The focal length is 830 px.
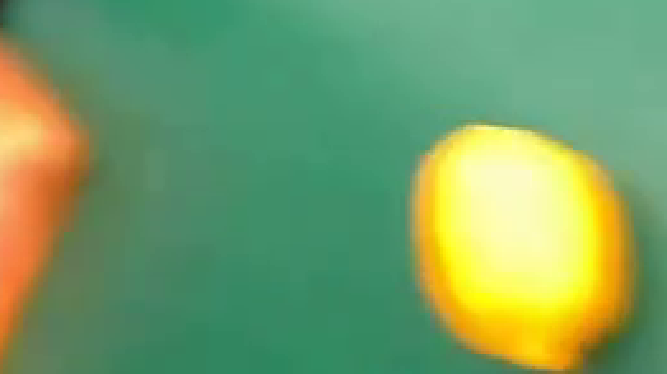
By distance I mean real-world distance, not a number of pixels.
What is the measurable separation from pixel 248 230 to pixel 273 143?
0.04 meters

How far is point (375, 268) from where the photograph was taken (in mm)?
297

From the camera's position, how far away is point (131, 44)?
0.45 m

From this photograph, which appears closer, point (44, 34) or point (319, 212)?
point (319, 212)

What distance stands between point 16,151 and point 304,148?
0.17 metres

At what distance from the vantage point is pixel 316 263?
0.32 meters

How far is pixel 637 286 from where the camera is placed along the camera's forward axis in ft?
0.74

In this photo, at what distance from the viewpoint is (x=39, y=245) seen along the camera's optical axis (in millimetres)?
462

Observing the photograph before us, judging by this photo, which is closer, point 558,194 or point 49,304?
point 558,194

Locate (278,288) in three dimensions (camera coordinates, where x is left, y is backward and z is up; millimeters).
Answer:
(21, -330, -41)

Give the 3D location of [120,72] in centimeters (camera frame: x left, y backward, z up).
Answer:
(11.0, -45.1, 5.8)

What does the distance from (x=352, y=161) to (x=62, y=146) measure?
0.635 ft

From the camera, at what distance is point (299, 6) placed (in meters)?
0.36

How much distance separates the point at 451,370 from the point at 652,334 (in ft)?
0.23

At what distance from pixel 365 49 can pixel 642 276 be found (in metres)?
0.15

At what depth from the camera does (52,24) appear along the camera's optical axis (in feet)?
1.69

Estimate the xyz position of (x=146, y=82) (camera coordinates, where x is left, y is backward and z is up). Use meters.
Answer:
(0.093, -0.431, 0.051)

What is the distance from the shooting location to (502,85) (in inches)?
10.93

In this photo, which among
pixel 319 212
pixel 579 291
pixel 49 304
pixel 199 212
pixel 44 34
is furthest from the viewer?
pixel 44 34

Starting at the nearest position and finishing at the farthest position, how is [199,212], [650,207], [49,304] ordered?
[650,207], [199,212], [49,304]

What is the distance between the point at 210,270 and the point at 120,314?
6.8 cm

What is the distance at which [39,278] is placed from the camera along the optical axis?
1.525 ft

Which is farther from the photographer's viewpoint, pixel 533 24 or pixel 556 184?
pixel 533 24
